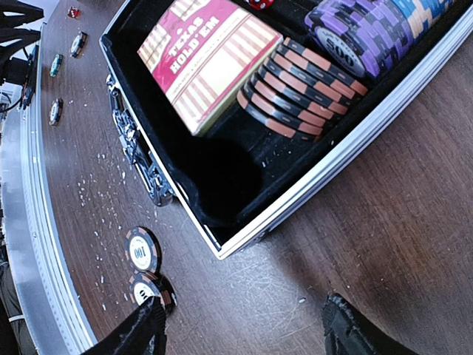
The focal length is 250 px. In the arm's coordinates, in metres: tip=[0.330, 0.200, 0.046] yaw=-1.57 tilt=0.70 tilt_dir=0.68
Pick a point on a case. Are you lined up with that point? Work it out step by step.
Case: at (239, 179)
Spot straight below the gripper: (275, 285)
Gap right in the picture ≈ -0.014 m
Gap up in the picture ≈ 0.056 m
Picture right, in the arm's axes = (cos(yaw), sin(yaw)) = (cos(-1.57), sin(-1.57)) = (0.001, -1.000)
Picture up, in the arm's axes = (-sin(yaw), cos(yaw)) = (1.000, 0.001)
Move = gap right × picture right + gap up × picture up = -0.014 × (0.001, -1.000) + 0.056 × (1.000, 0.001) = (0.056, 0.014) m
New position = tip + move = (0.330, 0.200) + (0.056, 0.014) = (0.386, 0.214) m
Length of the move = √(0.056² + 0.014²) = 0.058 m
Lined up (within 0.02 m)? 0.058 ≥ 0.02, so no
